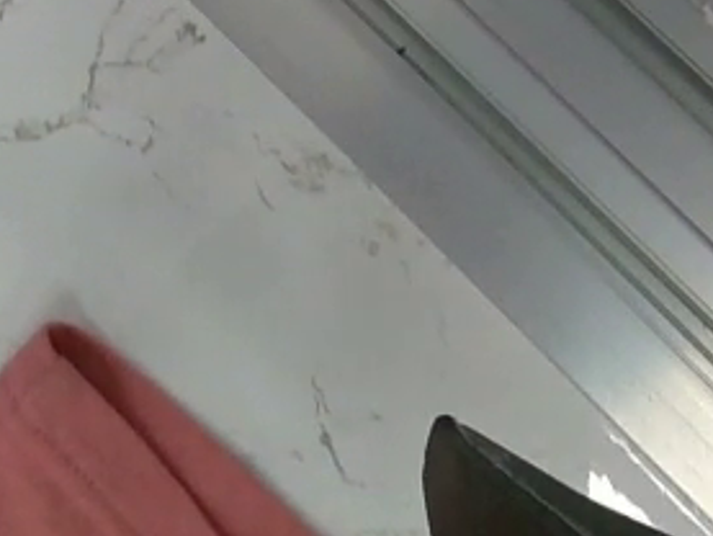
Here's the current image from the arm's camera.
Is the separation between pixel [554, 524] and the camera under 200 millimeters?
yep
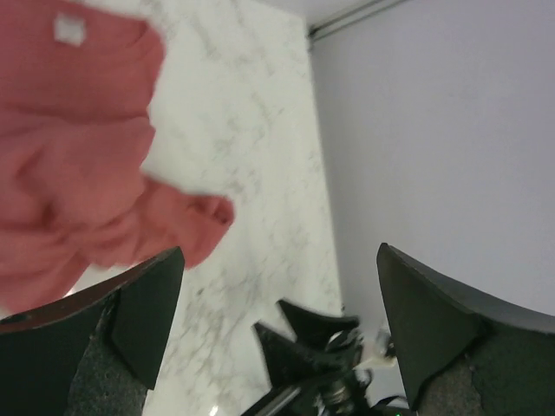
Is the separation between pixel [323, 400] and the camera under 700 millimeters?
yep
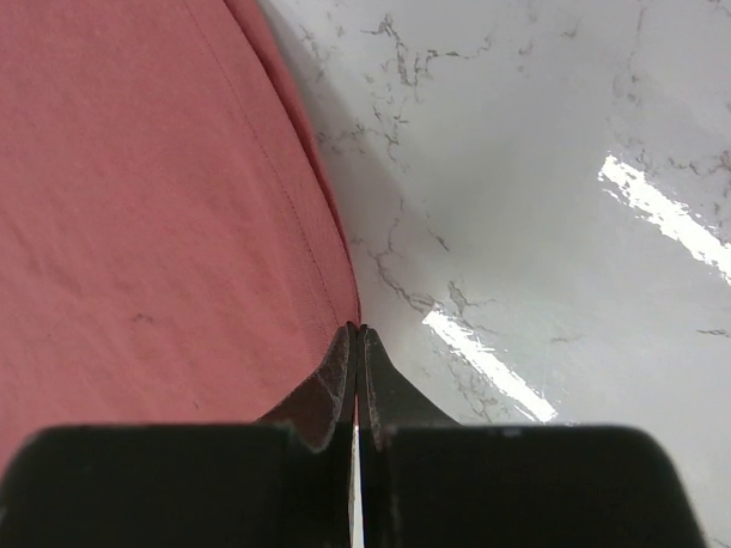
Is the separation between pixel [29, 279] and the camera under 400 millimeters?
yep
